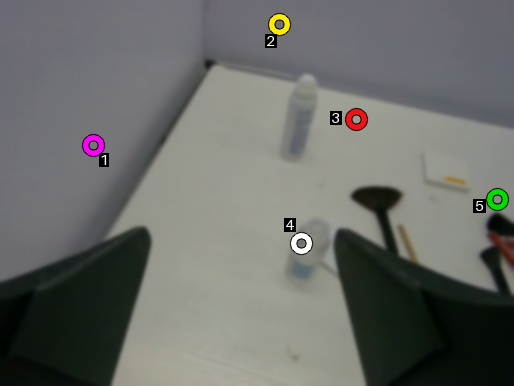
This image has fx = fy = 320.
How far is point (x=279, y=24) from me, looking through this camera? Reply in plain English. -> The camera is 65.3 centimeters from point (x=279, y=24).
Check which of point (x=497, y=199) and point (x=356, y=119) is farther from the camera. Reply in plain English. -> Point (x=356, y=119) is further.
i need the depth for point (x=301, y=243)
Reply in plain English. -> Looks like 35.5 centimeters.
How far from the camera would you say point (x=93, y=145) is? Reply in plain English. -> I'd say 41.8 centimeters.
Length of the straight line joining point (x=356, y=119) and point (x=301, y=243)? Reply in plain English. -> Straight line: 39.0 centimeters.
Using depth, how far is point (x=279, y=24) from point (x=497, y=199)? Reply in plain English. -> Somewhere around 53.3 centimeters.
